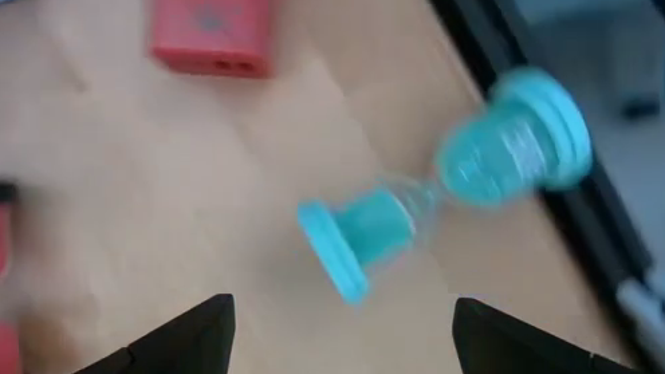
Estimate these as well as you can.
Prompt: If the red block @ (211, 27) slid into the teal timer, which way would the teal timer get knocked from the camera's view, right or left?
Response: Right.

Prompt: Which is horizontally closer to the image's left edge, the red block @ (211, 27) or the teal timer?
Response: The red block.

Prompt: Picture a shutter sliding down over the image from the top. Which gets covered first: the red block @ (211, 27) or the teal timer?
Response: The red block.

